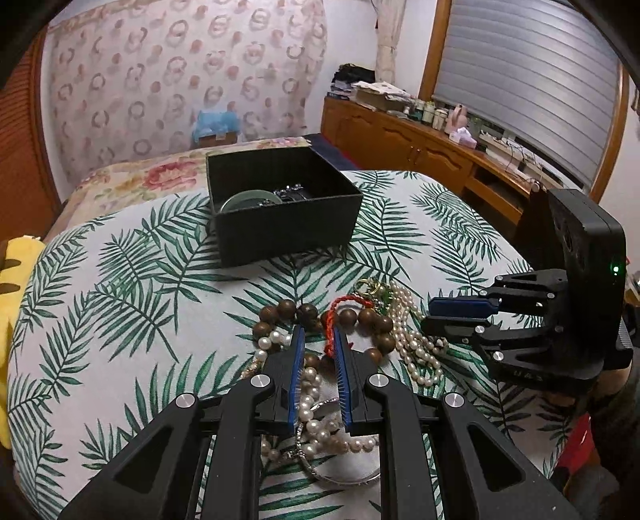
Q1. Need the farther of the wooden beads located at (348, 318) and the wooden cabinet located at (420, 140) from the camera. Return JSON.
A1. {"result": "wooden cabinet"}

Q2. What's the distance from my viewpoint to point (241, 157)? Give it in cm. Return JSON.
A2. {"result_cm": 24.8}

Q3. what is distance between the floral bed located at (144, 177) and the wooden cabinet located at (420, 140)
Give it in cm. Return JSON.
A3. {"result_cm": 150.6}

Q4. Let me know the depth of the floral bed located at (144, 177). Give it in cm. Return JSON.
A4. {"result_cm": 85.5}

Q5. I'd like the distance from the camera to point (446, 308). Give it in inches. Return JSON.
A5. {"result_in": 7.3}

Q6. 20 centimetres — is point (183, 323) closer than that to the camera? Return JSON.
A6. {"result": true}

